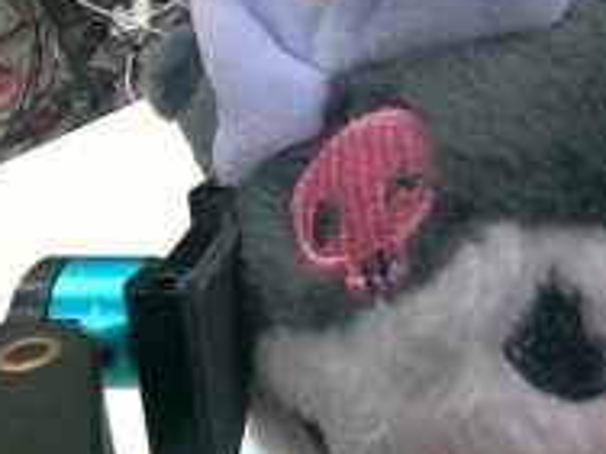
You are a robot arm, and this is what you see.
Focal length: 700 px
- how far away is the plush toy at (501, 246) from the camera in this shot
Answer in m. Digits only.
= 0.08
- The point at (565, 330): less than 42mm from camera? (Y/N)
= N
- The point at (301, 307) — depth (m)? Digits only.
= 0.09
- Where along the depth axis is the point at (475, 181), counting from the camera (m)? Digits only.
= 0.08
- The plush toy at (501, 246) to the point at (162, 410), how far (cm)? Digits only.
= 4
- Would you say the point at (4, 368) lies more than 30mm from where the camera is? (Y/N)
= Y
